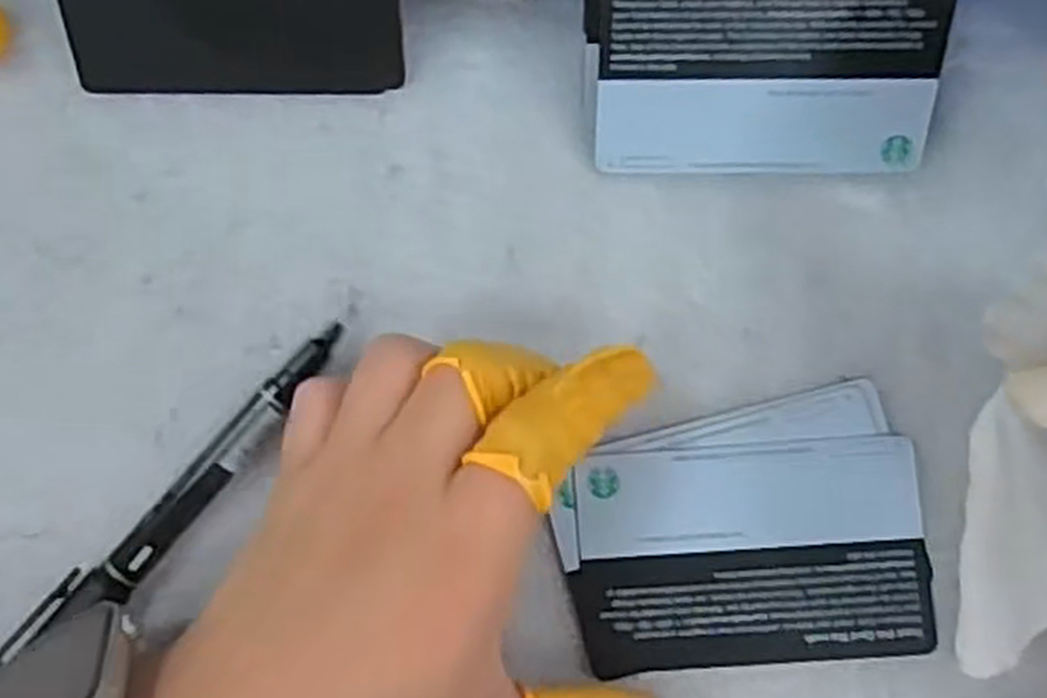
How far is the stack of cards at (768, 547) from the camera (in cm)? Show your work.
Opposite edges: (559, 564), (923, 513)
Actual size ≈ 9.2 cm
Apparent size = √((923 − 559)² + (564 − 513)²) = 368 px
Focal length ≈ 1030 px
Depth = focal length × actual size ÷ apparent size = 1030 × 9.2 ÷ 368 = 25.8 cm
